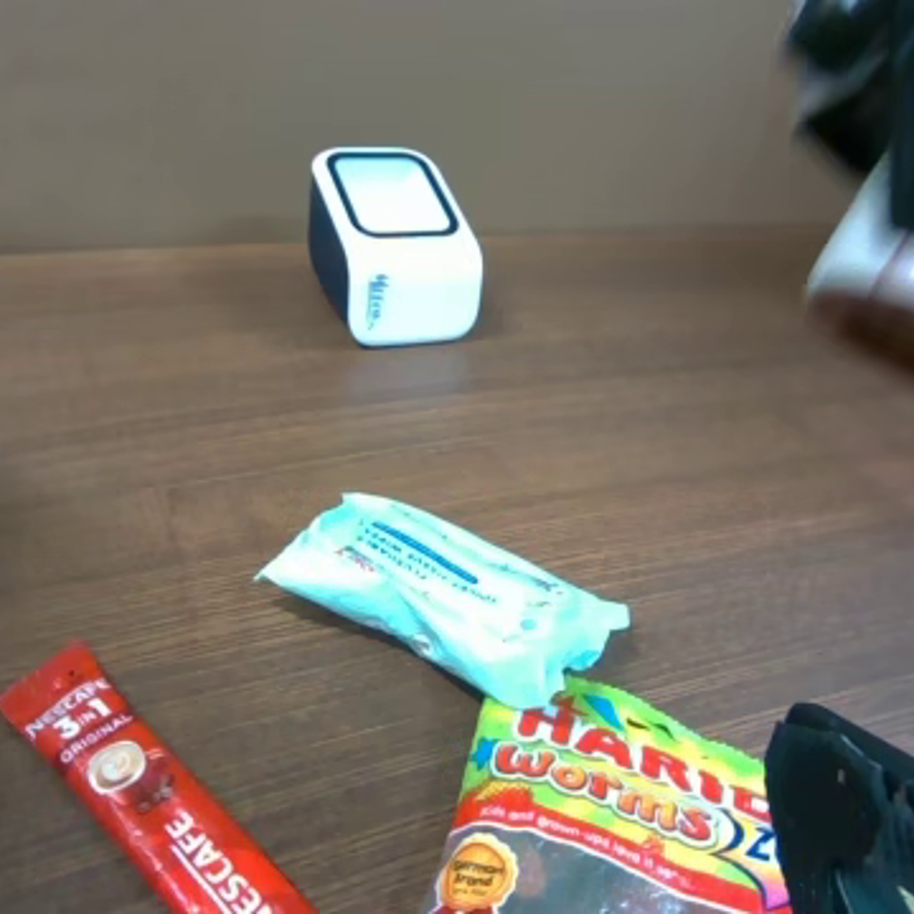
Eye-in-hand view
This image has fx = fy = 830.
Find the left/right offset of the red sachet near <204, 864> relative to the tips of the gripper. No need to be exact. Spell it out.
five centimetres left
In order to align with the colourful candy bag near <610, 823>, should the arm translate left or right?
right
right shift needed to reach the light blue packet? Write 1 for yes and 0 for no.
1
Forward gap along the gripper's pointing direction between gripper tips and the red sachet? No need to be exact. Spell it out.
nine centimetres
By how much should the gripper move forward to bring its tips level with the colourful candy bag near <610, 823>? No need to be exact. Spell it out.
ten centimetres
